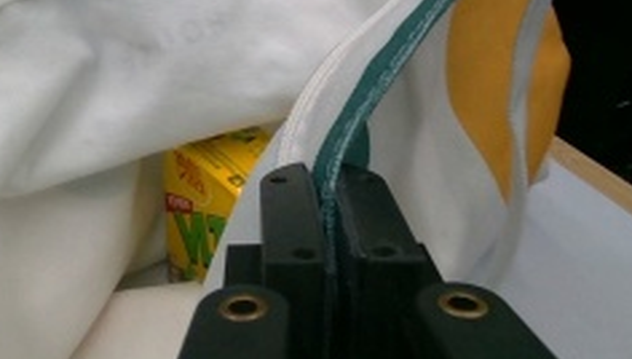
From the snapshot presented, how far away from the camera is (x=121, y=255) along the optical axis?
0.262 m

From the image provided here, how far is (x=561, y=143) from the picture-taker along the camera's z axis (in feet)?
1.706

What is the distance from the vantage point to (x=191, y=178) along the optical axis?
0.257 meters

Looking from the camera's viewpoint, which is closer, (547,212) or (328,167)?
(328,167)

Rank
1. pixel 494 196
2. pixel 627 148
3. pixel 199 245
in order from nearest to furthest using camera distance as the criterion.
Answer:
pixel 494 196
pixel 199 245
pixel 627 148

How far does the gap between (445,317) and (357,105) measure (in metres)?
0.065

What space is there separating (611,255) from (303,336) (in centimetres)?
37.2

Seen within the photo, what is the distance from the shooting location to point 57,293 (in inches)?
9.15

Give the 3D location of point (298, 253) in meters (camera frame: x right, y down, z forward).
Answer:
(-0.003, 0.010, 0.083)

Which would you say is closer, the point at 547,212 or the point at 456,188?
the point at 456,188

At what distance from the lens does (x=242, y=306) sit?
72 millimetres

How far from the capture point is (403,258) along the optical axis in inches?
3.16

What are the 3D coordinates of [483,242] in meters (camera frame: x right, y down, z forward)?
(0.055, 0.021, 0.197)

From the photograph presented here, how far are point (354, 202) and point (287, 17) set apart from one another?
15.8 centimetres

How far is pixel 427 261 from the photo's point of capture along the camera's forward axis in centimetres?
8.1

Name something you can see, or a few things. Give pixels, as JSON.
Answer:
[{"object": "yellow carton", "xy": [220, 202]}]

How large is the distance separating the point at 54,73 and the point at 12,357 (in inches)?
4.33

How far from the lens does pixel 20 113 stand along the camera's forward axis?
198 mm
